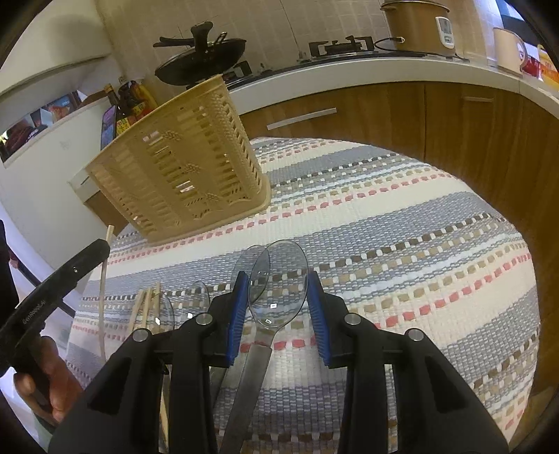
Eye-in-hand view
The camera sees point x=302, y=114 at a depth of 376 mm.
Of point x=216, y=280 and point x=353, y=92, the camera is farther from point x=353, y=92.
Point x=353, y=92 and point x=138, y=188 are 397 mm apart.
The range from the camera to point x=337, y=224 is 186 mm.
